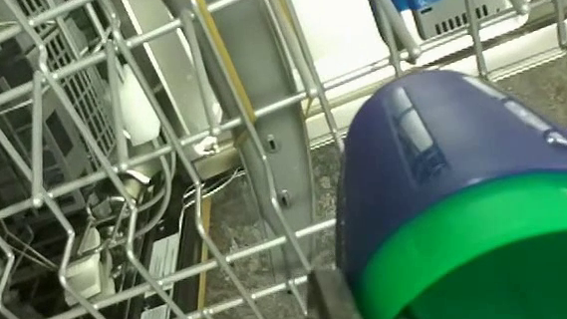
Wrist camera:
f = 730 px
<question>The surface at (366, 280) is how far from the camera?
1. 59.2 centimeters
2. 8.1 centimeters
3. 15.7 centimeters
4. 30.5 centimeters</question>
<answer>3.</answer>
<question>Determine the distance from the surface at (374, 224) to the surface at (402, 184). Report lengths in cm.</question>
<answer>1.1 centimeters.</answer>
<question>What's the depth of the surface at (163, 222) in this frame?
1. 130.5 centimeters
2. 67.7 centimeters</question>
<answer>2.</answer>
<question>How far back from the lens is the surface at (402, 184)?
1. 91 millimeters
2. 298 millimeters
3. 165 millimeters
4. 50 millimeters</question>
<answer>3.</answer>
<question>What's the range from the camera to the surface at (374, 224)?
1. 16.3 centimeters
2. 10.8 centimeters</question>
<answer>1.</answer>
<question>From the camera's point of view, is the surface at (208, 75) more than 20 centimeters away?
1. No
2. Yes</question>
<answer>2.</answer>
